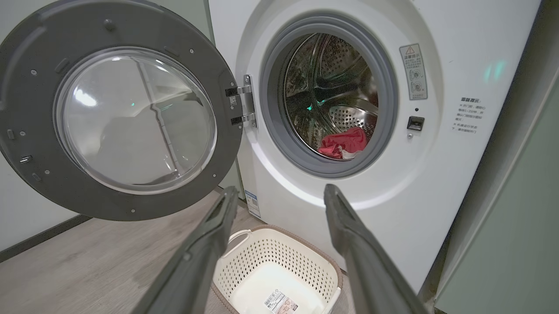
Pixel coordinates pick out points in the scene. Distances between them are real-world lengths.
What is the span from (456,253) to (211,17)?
0.76 m

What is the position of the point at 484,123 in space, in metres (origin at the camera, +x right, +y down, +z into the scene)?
(0.277, -0.048, 0.274)

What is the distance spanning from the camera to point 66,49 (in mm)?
329

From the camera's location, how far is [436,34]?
26.7 centimetres

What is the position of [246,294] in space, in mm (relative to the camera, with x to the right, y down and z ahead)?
(-93, 386, 598)

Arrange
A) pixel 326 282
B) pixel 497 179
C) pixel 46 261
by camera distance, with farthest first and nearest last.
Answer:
1. pixel 46 261
2. pixel 326 282
3. pixel 497 179

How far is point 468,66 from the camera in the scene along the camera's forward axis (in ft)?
0.85

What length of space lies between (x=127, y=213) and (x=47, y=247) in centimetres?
77.7

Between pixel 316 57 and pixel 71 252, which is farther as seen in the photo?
pixel 71 252

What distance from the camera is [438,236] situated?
1.256 feet

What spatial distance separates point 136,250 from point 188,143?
58.0cm

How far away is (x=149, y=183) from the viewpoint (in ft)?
1.52

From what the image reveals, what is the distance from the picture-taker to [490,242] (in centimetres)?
33.4

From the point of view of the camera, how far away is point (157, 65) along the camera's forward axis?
403 millimetres

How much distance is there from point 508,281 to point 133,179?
0.73m

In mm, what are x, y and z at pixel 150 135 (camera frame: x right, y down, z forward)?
(-272, -51, 446)

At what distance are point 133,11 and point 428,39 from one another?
18.96 inches

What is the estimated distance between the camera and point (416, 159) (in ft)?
1.20

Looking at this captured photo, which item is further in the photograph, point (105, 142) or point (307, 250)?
point (307, 250)

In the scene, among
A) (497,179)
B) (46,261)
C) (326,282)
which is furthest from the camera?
(46,261)

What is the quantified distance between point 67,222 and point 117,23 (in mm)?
1048

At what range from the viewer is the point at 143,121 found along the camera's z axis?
0.43 meters
